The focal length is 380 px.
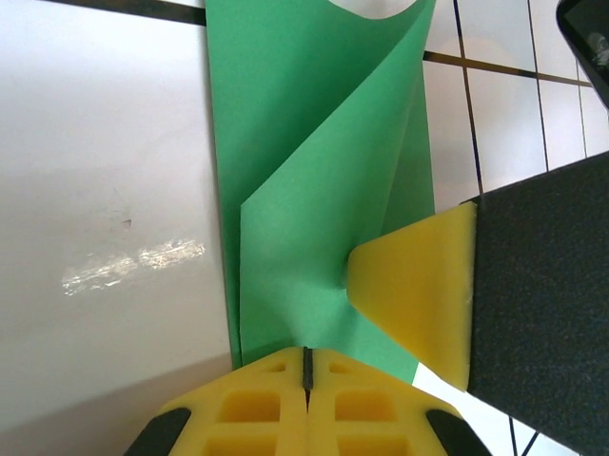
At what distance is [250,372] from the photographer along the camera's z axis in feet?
0.254

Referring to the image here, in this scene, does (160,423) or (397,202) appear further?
(397,202)

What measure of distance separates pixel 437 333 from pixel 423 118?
97mm

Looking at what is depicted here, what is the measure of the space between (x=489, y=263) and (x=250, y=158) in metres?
0.056

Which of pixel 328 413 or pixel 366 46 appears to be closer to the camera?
pixel 328 413

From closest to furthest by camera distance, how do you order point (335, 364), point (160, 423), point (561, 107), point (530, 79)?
1. point (160, 423)
2. point (335, 364)
3. point (530, 79)
4. point (561, 107)

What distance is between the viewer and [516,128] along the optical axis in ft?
0.677

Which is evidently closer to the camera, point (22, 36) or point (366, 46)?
point (22, 36)

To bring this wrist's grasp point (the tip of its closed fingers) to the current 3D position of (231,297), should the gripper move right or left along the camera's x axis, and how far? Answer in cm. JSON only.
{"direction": "left", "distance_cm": 1.8}

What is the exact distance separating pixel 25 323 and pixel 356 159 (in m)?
0.082

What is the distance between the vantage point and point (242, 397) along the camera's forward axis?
71 millimetres

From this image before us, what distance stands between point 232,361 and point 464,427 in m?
0.050

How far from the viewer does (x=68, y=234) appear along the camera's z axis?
0.066 metres

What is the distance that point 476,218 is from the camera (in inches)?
2.68

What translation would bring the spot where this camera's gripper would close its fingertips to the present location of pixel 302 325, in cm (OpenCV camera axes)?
(-0.2, -1.0, 0.2)

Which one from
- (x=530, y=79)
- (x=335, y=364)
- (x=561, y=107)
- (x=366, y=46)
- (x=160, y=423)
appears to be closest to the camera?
(x=160, y=423)

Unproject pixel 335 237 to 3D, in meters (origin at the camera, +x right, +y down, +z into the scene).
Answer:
(0.009, 0.002, 0.101)

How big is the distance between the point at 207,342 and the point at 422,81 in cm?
12.1

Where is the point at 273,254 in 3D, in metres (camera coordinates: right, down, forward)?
(-0.007, 0.006, 0.089)

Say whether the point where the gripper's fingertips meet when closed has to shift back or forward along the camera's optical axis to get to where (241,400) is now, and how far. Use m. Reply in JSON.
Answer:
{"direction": "back", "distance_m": 0.022}

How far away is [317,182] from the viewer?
0.096 metres

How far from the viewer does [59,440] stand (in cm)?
6.4

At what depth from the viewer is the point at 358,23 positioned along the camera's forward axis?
0.118m

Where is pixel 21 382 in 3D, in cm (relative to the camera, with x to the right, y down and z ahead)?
(-4.6, 2.5, 6.1)

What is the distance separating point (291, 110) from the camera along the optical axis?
0.099 metres

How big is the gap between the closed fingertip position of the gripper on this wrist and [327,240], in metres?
0.032

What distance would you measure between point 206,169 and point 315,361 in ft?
0.160
